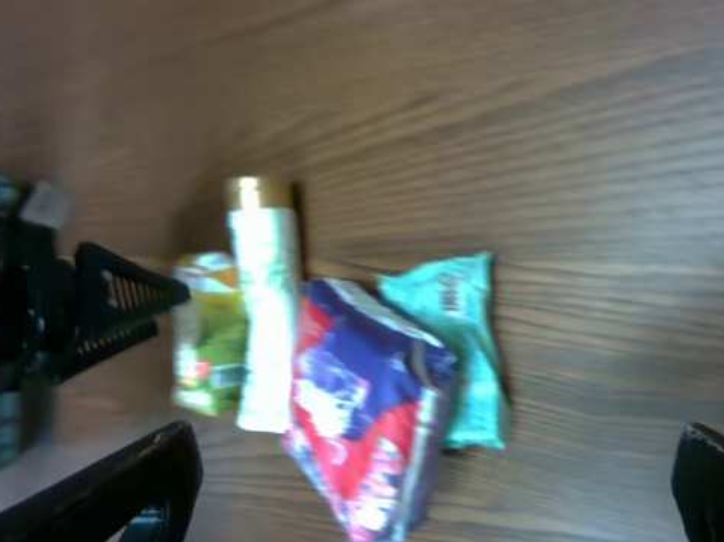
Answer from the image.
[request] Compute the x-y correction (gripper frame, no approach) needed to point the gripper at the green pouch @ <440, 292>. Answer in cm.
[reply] It's 0.3 cm right and 7.5 cm down.
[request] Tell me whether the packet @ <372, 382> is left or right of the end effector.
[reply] Easy: left.
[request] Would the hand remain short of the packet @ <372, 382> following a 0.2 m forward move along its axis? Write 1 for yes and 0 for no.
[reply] 0
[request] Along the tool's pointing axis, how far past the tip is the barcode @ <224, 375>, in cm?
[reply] 26.7 cm forward.
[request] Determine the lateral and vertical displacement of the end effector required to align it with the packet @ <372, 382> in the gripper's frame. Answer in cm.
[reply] It's 3.4 cm left and 9.5 cm down in the gripper's frame.
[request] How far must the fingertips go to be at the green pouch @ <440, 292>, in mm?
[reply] The green pouch @ <440, 292> is 226 mm away.
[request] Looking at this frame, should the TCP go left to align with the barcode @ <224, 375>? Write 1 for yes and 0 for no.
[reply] 1
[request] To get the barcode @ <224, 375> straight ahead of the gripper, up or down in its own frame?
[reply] It's down in the gripper's frame.
